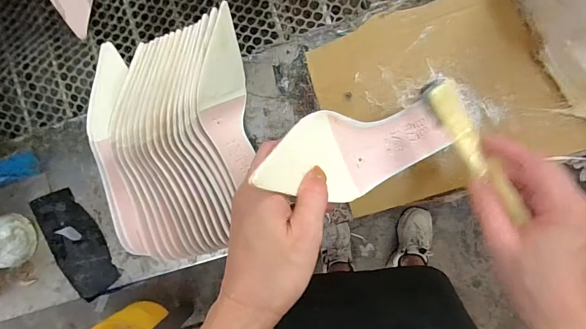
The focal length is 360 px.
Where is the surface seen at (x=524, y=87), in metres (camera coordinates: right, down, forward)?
(0.236, -0.079, 0.367)

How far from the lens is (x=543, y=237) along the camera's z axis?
0.235 m

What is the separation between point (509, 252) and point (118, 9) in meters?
0.538

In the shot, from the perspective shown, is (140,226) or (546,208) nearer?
(546,208)

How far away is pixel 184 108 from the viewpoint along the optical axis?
1.328ft

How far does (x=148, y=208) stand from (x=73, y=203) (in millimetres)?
137

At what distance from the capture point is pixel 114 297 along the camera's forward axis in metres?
1.312

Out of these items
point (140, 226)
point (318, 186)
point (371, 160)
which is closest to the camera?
point (318, 186)

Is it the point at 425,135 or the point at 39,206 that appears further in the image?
the point at 39,206

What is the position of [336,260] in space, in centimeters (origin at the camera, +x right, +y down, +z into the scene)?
(12.9, 28.4, 106.2)

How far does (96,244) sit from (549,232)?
508mm

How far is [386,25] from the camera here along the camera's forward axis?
37.2cm

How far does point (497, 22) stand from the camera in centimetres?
36.5

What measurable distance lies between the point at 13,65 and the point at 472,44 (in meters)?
0.595

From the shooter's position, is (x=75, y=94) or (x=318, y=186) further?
(x=75, y=94)

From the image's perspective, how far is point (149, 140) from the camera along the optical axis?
408 mm

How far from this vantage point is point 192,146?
0.412 metres

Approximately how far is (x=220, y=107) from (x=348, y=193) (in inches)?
8.61

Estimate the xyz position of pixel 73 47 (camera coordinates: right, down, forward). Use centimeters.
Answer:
(-30.5, -16.2, 49.8)

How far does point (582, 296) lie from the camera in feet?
0.741

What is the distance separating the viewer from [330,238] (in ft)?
3.636

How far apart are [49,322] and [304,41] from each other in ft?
4.716

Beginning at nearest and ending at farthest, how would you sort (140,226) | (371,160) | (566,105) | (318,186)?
(318,186) → (371,160) → (566,105) → (140,226)
